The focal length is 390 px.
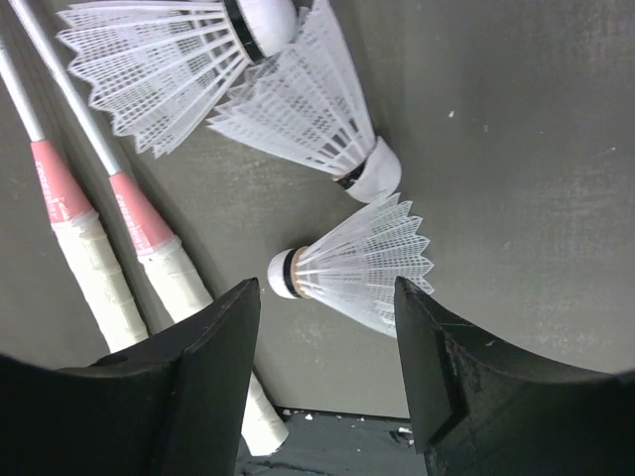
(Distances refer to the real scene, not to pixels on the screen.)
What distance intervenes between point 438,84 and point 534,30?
0.038 m

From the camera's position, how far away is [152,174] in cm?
21.6

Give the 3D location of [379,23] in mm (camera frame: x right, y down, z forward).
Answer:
(23, -87, 156)

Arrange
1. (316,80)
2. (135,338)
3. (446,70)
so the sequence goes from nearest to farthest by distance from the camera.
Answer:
1. (316,80)
2. (446,70)
3. (135,338)

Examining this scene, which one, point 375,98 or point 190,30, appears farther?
point 375,98

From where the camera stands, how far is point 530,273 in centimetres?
18.9

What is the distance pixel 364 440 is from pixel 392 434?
0.022m

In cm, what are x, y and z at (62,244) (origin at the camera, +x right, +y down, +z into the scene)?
(-15.4, 0.3, 22.6)

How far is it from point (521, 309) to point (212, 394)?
16.8 centimetres

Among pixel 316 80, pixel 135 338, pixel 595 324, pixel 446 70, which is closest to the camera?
pixel 316 80

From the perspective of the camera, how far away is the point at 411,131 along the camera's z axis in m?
0.172

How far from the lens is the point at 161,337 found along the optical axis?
0.294ft

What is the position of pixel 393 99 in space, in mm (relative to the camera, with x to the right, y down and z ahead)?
(31, -60, 168)

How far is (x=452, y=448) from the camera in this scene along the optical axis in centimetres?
7.9

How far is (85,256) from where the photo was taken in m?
0.230

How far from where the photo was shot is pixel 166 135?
158 millimetres

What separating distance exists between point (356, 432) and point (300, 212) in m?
0.168

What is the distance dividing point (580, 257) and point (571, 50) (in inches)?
3.58

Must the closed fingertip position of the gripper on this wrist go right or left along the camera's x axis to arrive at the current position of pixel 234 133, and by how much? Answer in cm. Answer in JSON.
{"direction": "left", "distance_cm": 3.3}

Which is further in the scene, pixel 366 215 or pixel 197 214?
pixel 197 214

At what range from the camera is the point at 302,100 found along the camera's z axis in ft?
0.425

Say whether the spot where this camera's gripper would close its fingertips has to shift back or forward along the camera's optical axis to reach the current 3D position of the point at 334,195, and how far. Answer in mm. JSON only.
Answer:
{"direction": "forward", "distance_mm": 46}

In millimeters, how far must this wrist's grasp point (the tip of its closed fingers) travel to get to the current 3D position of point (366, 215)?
40

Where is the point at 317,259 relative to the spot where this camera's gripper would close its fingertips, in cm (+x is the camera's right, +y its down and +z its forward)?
(-0.4, -1.0, 2.8)

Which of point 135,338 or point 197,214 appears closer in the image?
point 197,214

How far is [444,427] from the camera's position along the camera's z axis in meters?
0.084

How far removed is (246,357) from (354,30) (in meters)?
0.134
